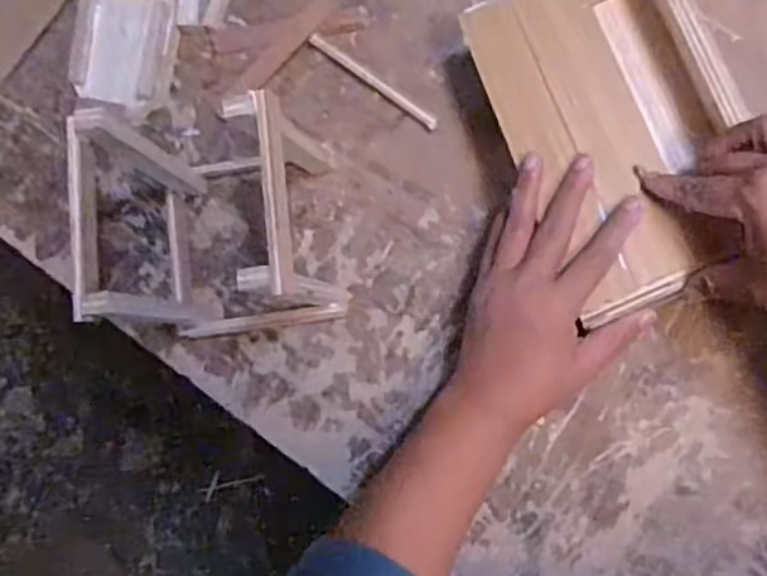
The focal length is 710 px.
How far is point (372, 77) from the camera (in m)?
0.516
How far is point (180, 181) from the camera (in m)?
0.404
